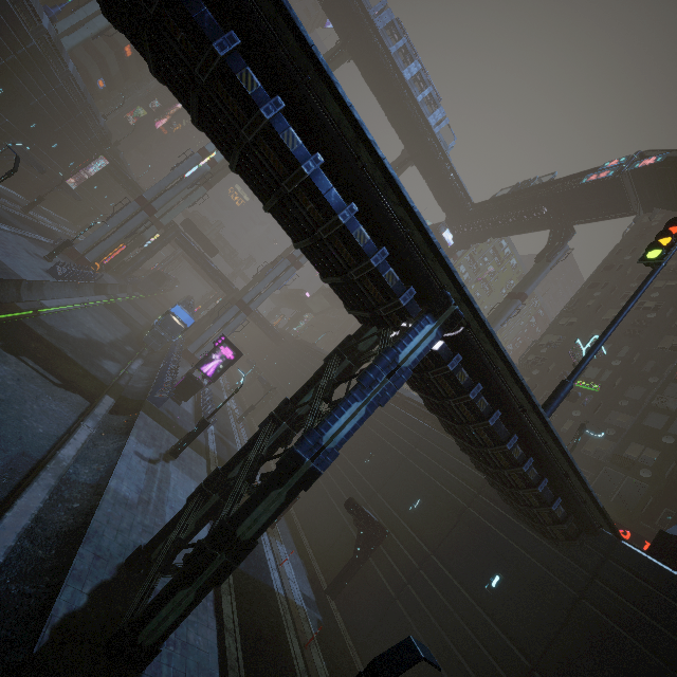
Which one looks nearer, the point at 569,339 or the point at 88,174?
the point at 569,339

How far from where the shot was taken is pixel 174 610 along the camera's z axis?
7.96m

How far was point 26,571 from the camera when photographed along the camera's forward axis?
8508mm

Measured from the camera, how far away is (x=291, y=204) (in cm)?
840

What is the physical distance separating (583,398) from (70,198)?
72114 mm

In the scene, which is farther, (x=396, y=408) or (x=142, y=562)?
(x=396, y=408)

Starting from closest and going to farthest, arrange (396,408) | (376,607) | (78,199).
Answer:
(376,607), (396,408), (78,199)

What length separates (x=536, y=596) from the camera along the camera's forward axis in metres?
14.2

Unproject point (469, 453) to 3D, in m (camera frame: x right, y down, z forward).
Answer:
(5.30, 4.66, 13.74)

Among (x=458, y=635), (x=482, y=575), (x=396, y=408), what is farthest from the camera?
(x=396, y=408)

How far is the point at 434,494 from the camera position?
807 inches

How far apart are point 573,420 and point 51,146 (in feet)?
203

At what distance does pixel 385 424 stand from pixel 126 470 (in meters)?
19.4

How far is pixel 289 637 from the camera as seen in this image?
1349cm

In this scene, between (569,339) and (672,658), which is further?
(569,339)

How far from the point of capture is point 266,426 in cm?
1074

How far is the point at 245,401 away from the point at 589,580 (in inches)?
1876

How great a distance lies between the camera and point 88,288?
3466 centimetres

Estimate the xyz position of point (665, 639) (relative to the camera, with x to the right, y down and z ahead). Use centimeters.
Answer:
(1081, 993, 1117)

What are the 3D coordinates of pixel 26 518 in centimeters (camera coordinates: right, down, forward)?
(-841, 487, 913)

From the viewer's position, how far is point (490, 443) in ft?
38.3

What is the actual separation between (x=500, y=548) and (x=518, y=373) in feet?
36.0

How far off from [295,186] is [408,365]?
18.0ft
